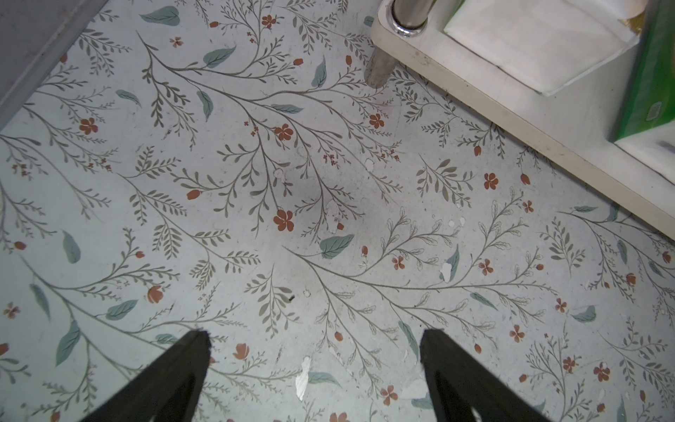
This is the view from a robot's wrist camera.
What vertical jog, in the gripper's frame, puts the fingertips in line with the floral table cover at pixel column 256, row 182? -> 0.5 in up.
How far is it, along the gripper's heading, from the fingertips to the floral table cover at pixel column 256, row 182? -> 5.3 in.
How far must the arm move sideways so the gripper is aligned with the floral table cover at pixel column 256, row 182? -> 2.3 in left.
